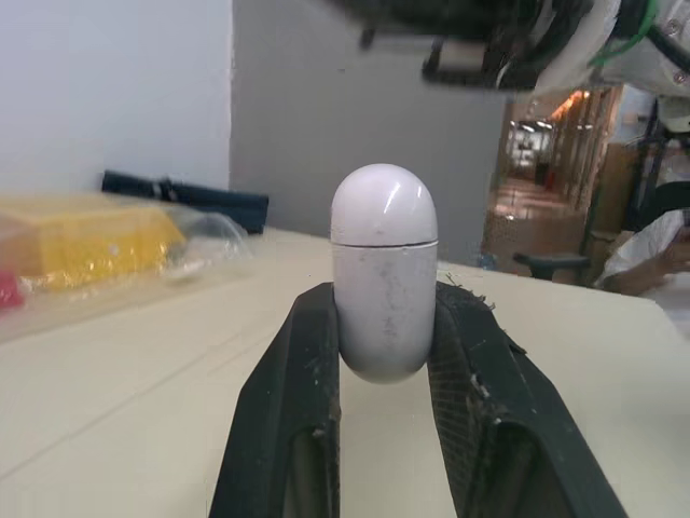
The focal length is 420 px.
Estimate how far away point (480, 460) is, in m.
0.062
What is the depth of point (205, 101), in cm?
82.9
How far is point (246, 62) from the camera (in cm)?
83.7
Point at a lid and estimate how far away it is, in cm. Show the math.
Location: (382, 207)
Opposite edges: (332, 205), (433, 205)
Size in pixels = 433 - 332 = 101 px
Physical size ≈ 2.0 cm
Depth = focal length · physical size / size in pixels = 420 · 2.0 / 101 = 8.3 cm
